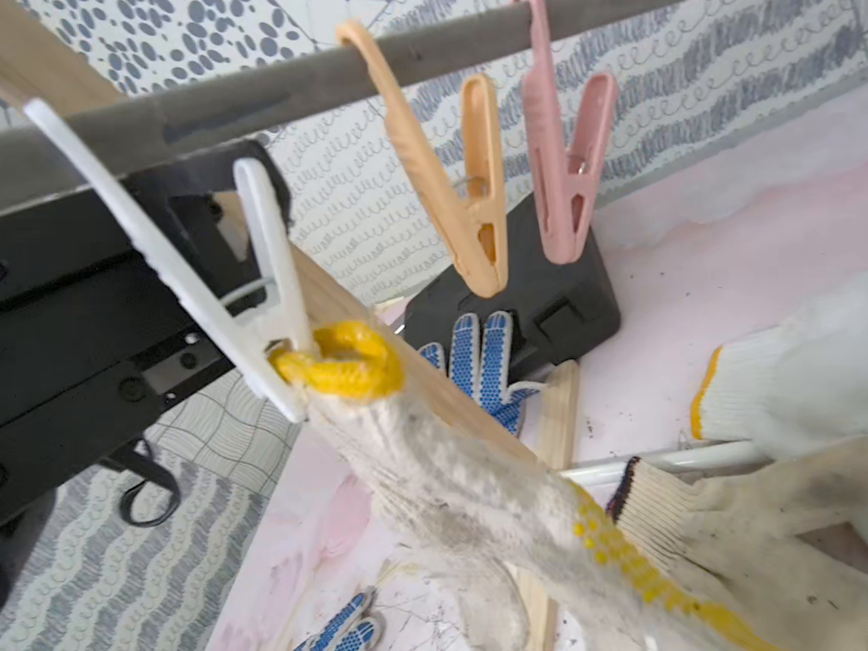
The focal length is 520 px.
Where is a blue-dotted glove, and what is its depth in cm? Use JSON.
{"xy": [480, 377], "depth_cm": 46.6}
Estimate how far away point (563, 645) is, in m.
0.34
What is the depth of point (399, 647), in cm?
45.2
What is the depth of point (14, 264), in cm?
14.5
